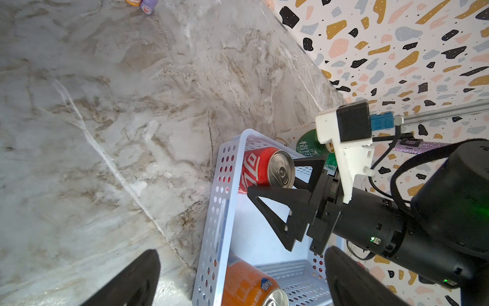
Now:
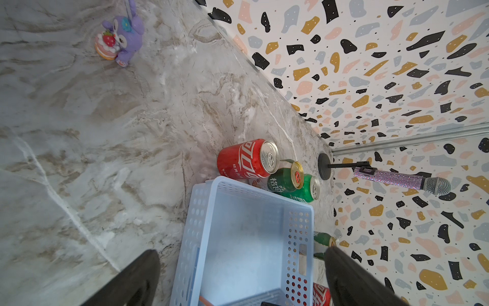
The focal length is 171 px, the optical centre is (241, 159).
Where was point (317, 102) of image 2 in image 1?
[353, 65]
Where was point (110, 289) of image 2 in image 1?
on the gripper
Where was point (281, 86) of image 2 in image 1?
[311, 48]
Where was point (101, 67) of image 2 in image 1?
[127, 14]
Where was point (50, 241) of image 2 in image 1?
[90, 183]
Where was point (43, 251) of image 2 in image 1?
[85, 191]
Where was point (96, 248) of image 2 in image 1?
[131, 195]
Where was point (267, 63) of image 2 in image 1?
[297, 19]
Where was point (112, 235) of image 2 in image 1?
[144, 184]
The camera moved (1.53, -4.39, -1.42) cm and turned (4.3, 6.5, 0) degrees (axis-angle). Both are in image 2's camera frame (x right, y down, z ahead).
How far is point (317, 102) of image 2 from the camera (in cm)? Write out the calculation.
In image 1: (353, 65)
Lens distortion: small, but non-square pixels can throw off triangulation
Depth by eye ≈ 59.8 cm
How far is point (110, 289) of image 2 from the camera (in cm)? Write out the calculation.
In image 1: it moves with the camera, so can't triangulate
Depth by eye ≈ 6.6 cm
